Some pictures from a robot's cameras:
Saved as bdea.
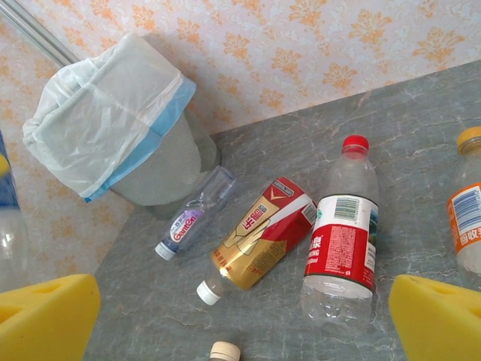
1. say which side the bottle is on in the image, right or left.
right
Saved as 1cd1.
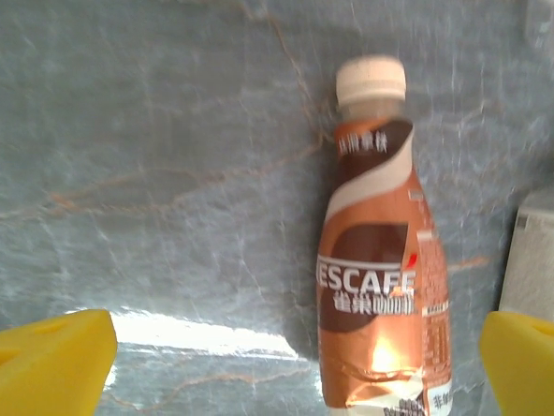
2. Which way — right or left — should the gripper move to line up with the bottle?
right
